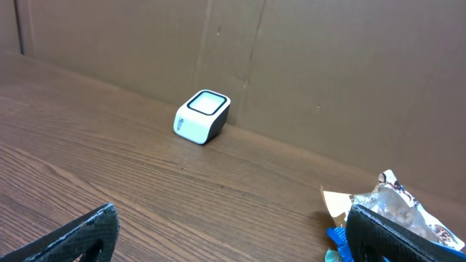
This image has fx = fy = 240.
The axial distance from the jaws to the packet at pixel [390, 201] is 22.0cm.
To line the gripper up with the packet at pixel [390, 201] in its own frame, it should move 25.1cm right and 18.4cm down.
